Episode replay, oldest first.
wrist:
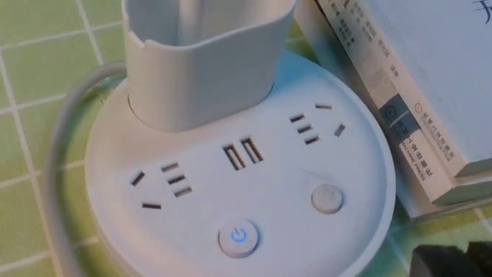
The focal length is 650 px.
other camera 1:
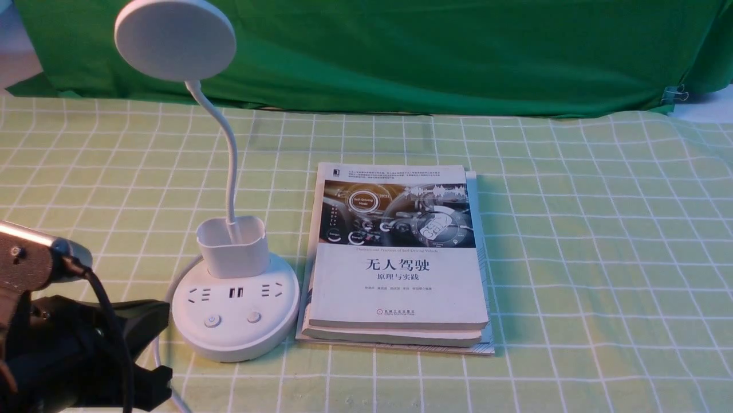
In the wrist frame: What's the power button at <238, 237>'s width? roughly 1.6cm
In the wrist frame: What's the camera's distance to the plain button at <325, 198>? Roughly 27.2cm.
